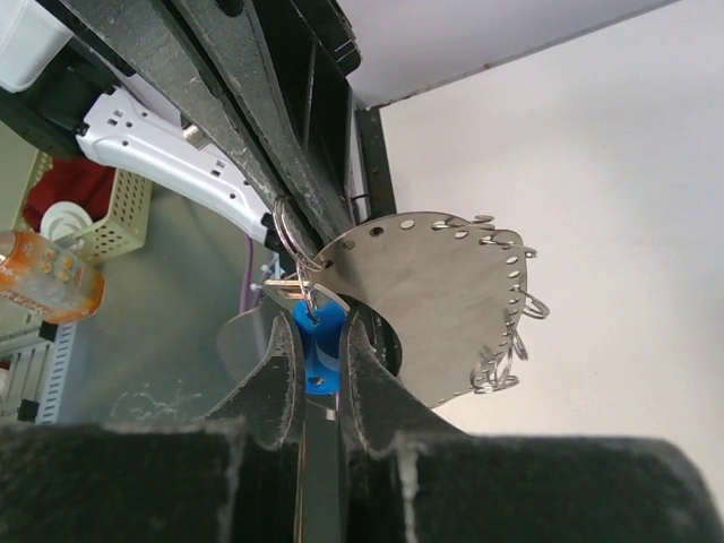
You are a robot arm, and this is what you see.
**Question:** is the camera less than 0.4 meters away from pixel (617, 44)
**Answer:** Nope.

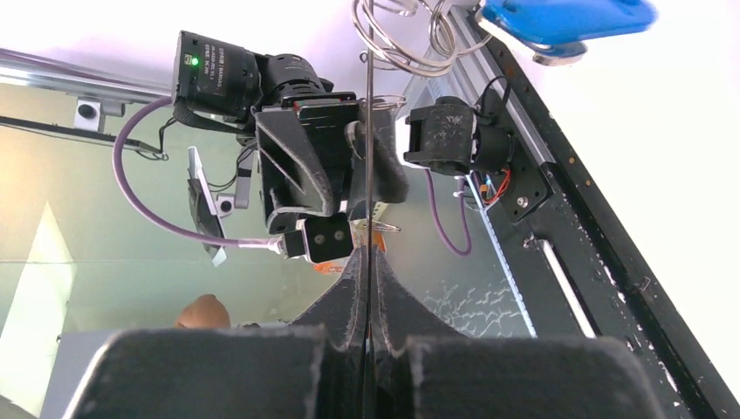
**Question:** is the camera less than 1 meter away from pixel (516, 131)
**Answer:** Yep.

